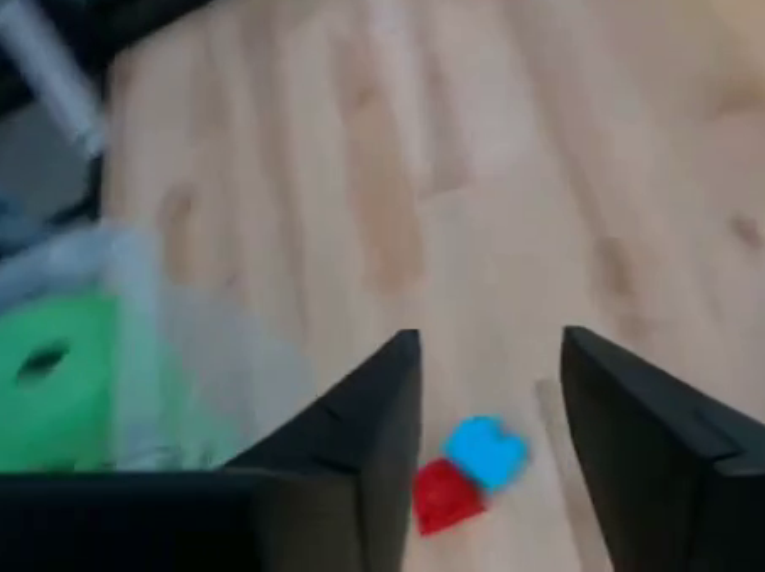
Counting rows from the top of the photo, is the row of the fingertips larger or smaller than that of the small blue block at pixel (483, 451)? The row number is smaller for the fingertips.
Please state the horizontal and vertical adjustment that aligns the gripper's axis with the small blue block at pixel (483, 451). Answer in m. You'd move 0.006 m right and 0.118 m down.
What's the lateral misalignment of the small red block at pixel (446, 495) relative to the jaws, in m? Estimate: 0.012 m left.
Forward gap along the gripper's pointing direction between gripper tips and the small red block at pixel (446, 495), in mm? 120 mm.
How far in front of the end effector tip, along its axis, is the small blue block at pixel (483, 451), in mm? That'd be 119 mm.
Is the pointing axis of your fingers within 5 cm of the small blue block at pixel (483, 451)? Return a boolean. false
